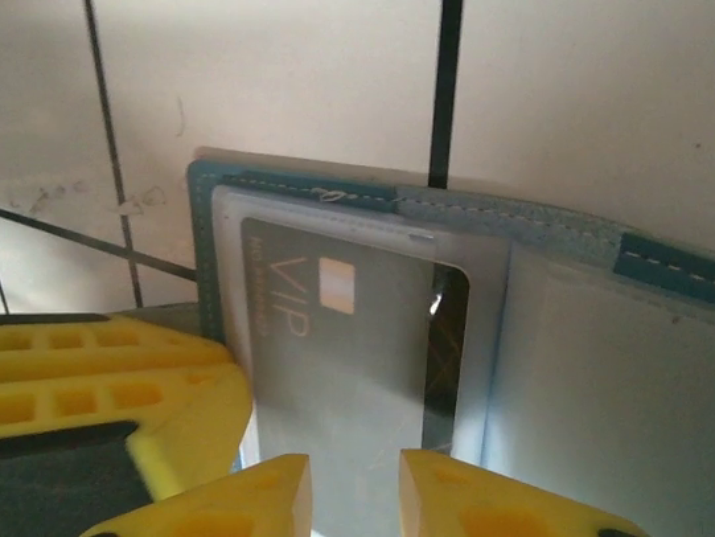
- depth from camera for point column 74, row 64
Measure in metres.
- The distance between the lens and point column 74, row 64 is 0.145 metres.
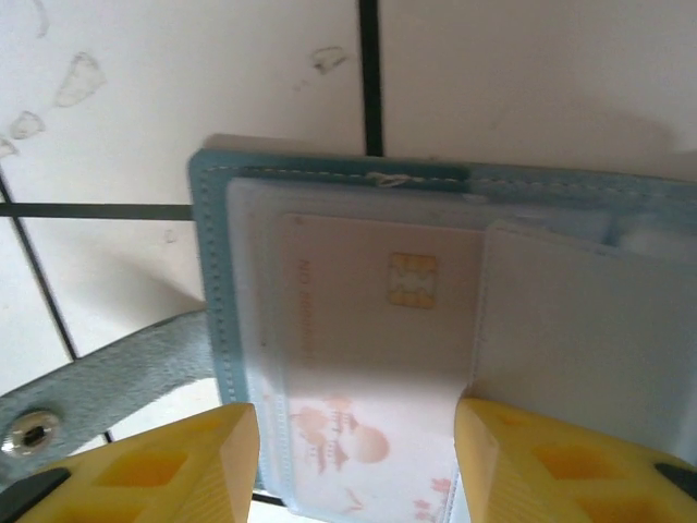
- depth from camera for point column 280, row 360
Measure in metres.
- The distance between the lens and point column 280, row 360 is 0.102 metres.
